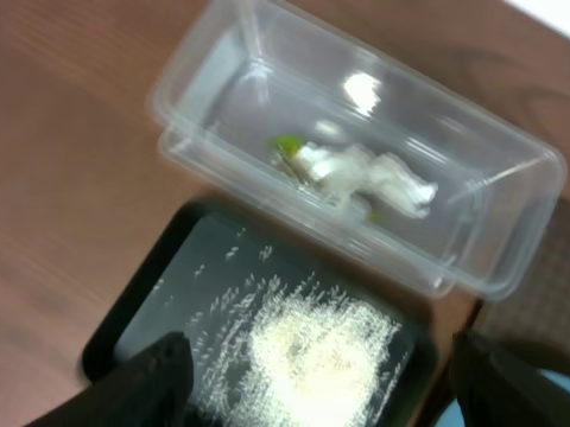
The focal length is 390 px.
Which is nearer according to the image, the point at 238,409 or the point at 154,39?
the point at 238,409

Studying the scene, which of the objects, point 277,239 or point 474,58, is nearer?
point 277,239

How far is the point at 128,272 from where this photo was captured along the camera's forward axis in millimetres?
388

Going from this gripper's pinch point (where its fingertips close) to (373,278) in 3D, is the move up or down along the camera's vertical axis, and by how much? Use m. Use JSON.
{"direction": "down", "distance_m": 0.031}

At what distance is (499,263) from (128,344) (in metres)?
0.34

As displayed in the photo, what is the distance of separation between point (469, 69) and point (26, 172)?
19.20 inches

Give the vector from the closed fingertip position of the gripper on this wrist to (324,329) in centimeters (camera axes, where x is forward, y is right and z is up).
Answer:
(27.8, 3.2, -7.9)

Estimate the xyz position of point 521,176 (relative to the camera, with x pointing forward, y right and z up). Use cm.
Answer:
(32.5, 21.1, 3.3)

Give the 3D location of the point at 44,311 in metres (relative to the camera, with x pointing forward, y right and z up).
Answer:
(0.383, -0.227, -0.093)

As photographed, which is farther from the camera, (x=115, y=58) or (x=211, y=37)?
(x=115, y=58)

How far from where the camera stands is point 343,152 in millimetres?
357

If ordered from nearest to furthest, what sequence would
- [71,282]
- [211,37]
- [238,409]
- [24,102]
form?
[211,37] → [238,409] → [71,282] → [24,102]

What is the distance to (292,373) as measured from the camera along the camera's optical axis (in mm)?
365

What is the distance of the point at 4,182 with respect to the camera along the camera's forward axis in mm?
405

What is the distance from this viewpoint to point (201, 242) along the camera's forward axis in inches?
15.31

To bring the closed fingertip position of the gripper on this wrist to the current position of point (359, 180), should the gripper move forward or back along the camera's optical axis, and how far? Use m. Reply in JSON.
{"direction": "forward", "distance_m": 0.249}

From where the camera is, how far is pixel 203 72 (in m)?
0.35

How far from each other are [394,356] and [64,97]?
42.8 centimetres

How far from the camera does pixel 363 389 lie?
1.186 feet

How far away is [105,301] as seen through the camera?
1.258ft

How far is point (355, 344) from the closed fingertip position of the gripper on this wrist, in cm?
29.7

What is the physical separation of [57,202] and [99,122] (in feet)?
0.30

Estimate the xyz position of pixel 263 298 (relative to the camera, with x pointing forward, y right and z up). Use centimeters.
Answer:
(37.9, -2.0, -8.3)

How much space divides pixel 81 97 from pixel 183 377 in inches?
16.11

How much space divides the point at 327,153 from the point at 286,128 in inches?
2.93

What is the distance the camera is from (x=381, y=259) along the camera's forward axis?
381 mm

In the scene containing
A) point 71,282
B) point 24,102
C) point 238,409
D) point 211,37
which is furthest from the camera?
point 24,102
